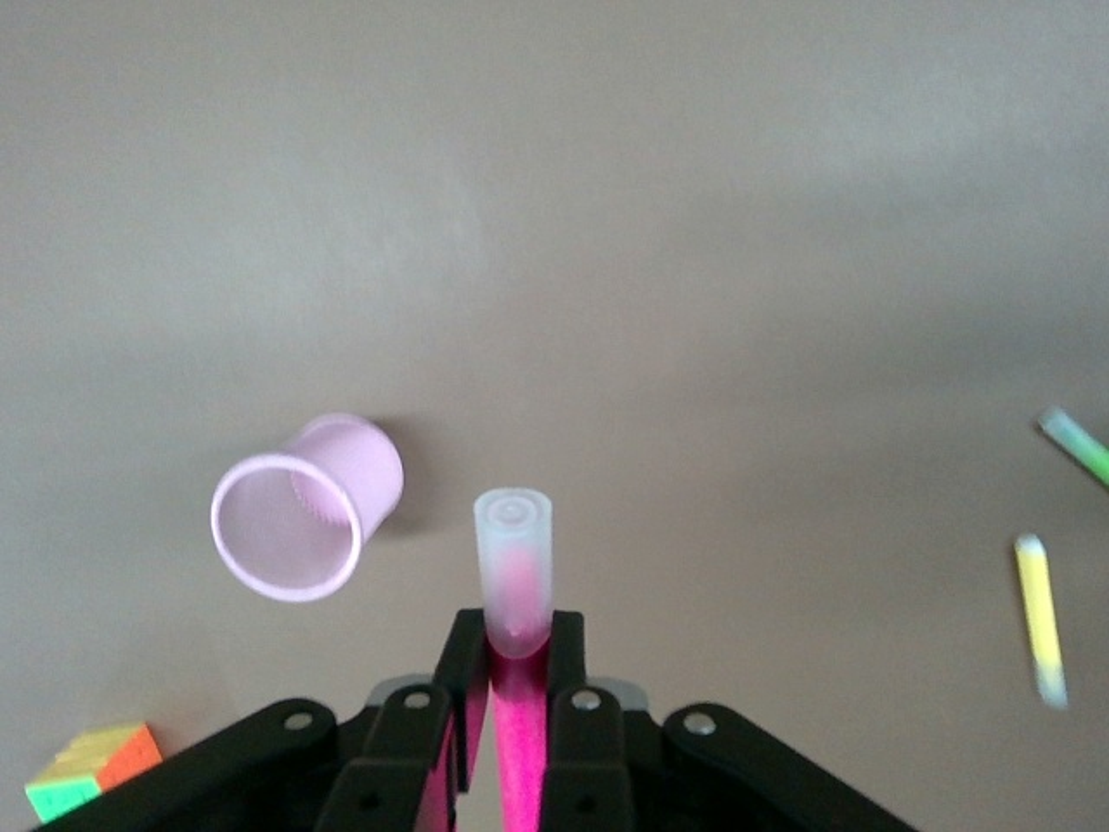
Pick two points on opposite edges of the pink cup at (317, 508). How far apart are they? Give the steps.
Actual span ≈ 12.3 cm
Edge pixels: (226, 561), (399, 463)
Span in pixels = sqrt((399 - 226)^2 + (561 - 463)^2) = 199 px
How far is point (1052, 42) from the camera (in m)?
0.380
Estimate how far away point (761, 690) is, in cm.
50.8
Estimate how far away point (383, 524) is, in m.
0.493
